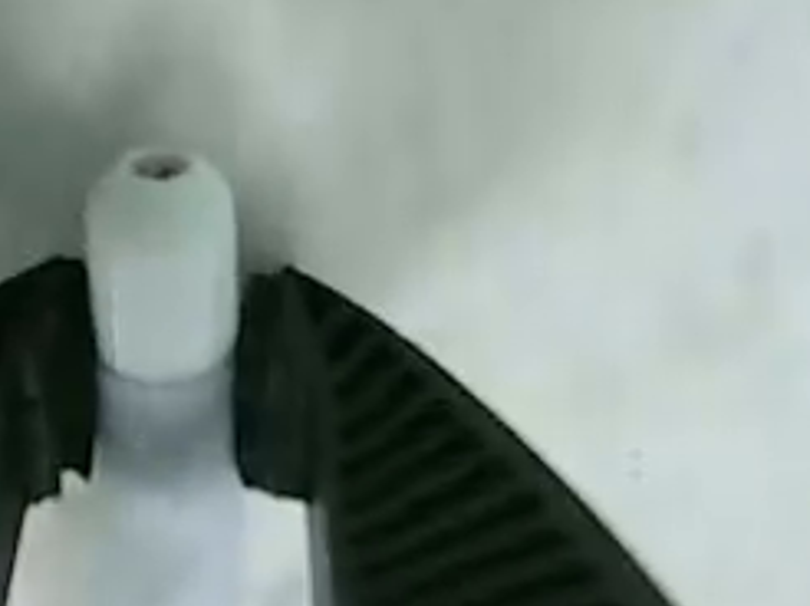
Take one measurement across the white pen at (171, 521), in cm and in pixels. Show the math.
Physical span ≈ 1.3 cm
Edge pixels: (95, 521), (237, 522)
Span in pixels = sqrt((237 - 95)^2 + (522 - 521)^2) = 142 px
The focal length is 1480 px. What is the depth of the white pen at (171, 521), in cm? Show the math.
Distance from the camera = focal length * physical span / span in pixels = 1480 * 1.3 / 142 = 13.5 cm
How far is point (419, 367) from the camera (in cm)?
11.8
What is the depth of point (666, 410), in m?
0.153
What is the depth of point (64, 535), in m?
0.153
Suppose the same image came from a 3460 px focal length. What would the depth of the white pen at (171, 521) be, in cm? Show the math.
Distance from the camera = focal length * physical span / span in pixels = 3460 * 1.3 / 142 = 31.7 cm
